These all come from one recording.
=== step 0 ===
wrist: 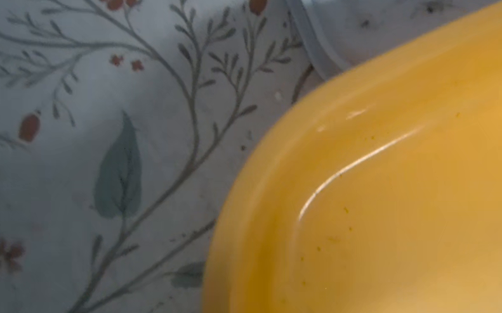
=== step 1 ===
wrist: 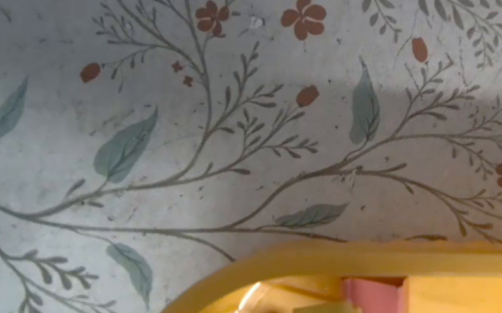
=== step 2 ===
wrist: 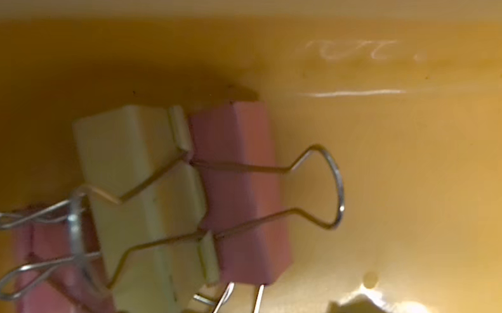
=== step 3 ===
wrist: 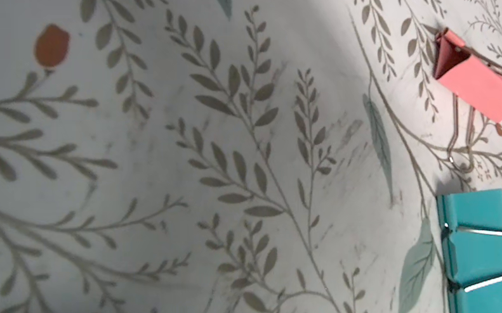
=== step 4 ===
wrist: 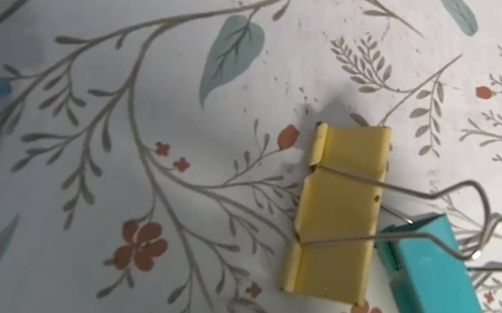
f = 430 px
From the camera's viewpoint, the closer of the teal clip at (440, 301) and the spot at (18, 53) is the teal clip at (440, 301).
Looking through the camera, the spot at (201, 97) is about 14 centimeters away.
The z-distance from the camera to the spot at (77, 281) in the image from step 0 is 15 centimeters.
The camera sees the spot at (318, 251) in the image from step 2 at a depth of 15 centimeters.
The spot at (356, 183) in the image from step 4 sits 13 centimeters from the camera.
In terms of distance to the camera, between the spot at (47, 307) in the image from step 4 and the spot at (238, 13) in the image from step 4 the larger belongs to the spot at (238, 13) in the image from step 4.
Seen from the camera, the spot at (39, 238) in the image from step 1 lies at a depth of 19 centimeters.
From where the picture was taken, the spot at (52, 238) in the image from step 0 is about 15 centimeters away.
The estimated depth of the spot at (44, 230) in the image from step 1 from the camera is 19 centimeters.
